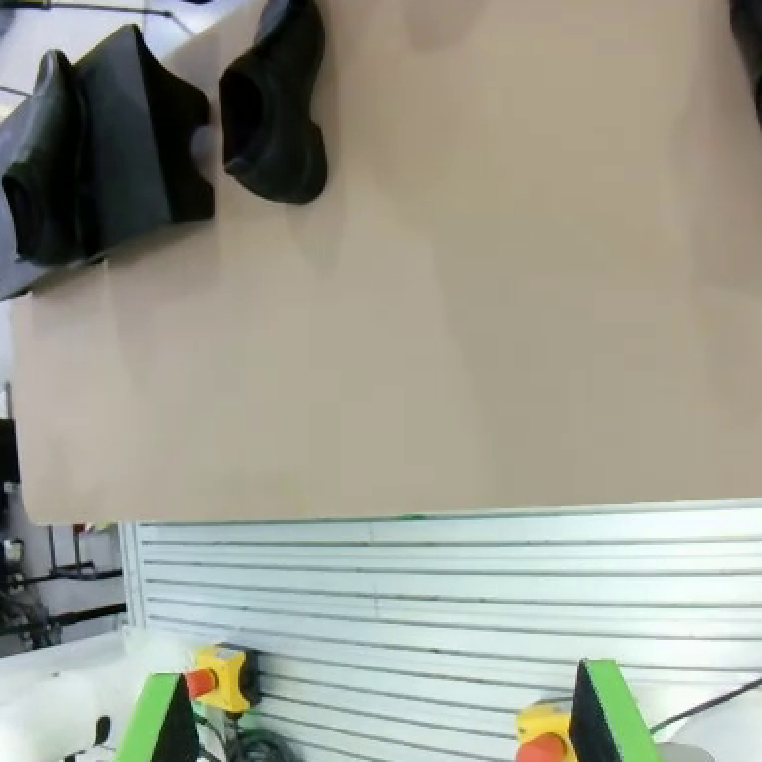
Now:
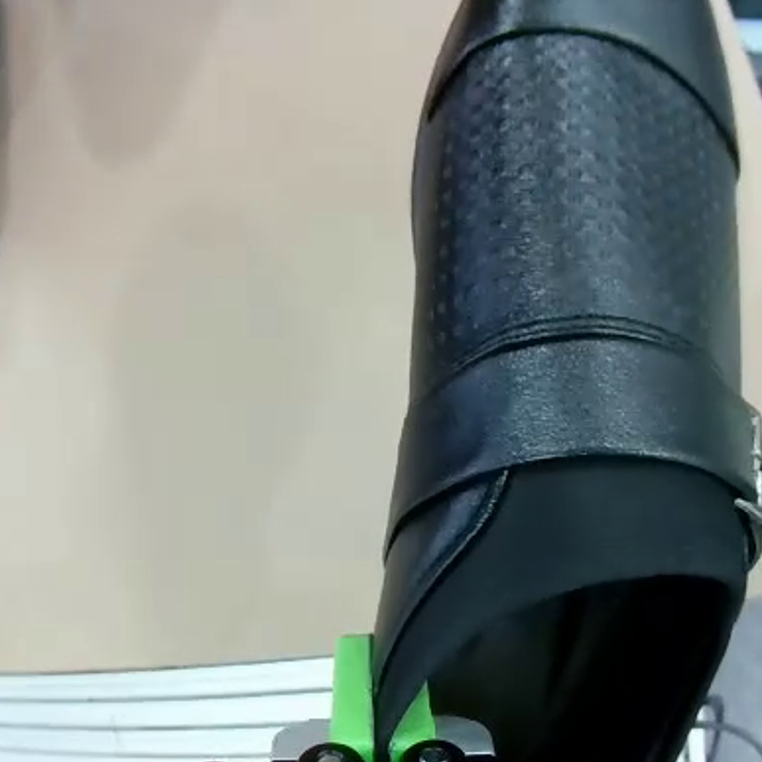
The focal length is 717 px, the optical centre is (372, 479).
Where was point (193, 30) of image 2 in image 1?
[480, 29]
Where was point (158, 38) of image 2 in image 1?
[454, 34]
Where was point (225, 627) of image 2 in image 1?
[482, 479]
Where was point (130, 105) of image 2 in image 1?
[435, 84]
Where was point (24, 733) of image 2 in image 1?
[294, 598]
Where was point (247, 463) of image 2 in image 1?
[513, 350]
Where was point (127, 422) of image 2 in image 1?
[425, 317]
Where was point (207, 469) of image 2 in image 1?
[483, 354]
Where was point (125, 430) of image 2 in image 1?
[423, 323]
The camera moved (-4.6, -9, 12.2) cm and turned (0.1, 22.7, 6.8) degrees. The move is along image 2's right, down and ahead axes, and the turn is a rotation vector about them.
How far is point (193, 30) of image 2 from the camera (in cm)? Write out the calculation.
Same point in image 1: (480, 29)
Lens distortion: too large to triangulate
Depth by eye ≈ 39.4 cm
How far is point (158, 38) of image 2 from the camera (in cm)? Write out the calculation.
Same point in image 1: (454, 34)
Lens distortion: too large to triangulate
Depth by eye ≈ 40.1 cm
